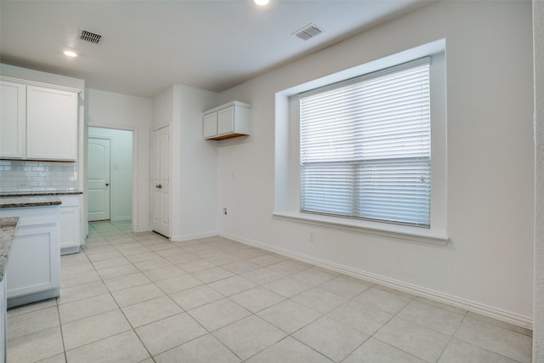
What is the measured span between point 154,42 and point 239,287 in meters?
2.90

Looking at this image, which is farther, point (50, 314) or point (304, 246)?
point (304, 246)

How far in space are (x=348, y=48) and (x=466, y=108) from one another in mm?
1393

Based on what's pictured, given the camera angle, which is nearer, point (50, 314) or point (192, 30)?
point (50, 314)

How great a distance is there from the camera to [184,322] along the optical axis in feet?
6.76

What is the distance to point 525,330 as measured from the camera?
1958 millimetres

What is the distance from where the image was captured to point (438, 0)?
237 centimetres

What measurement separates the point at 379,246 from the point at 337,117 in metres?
1.67

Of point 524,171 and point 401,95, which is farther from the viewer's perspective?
point 401,95

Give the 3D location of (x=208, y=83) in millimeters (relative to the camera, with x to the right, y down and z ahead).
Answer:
(-1067, -1647, 4555)

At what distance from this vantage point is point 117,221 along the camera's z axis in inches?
259

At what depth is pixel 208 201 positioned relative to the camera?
16.3 ft

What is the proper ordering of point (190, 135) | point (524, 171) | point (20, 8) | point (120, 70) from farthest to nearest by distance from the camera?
point (190, 135), point (120, 70), point (20, 8), point (524, 171)

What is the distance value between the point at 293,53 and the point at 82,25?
230 cm

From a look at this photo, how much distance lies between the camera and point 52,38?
3045mm

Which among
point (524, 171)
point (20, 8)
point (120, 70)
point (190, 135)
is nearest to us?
point (524, 171)

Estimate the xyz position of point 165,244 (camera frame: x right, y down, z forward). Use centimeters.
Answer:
(-173, 102, 438)

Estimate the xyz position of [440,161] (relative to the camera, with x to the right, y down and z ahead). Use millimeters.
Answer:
(1593, -185, 2553)

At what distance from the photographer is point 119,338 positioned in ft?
6.07

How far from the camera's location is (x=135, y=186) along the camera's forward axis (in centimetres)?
531

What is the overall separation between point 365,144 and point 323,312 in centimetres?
190

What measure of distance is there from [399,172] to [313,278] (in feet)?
4.82

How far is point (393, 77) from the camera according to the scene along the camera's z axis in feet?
9.65
